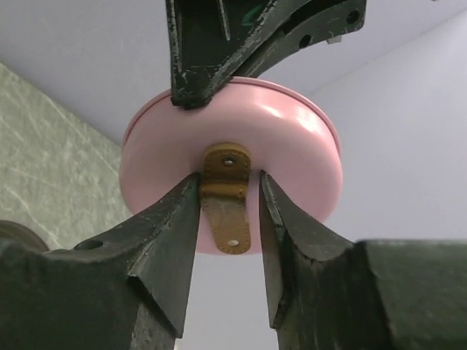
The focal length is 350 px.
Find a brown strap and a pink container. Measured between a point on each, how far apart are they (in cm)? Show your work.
Brown strap: pixel (226, 169), depth ~ 14.1 cm
Pink container: pixel (290, 138), depth ~ 13.8 cm
Offset across the image ~ 2.8 cm
Depth offset = 14.1 - 13.8 = 0.3 cm
Straight-line distance = sqrt(offset across the image**2 + depth offset**2) = sqrt(2.8**2 + 0.3**2) = 2.8 cm
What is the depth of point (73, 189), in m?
0.608
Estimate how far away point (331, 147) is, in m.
0.147
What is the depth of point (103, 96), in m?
0.730
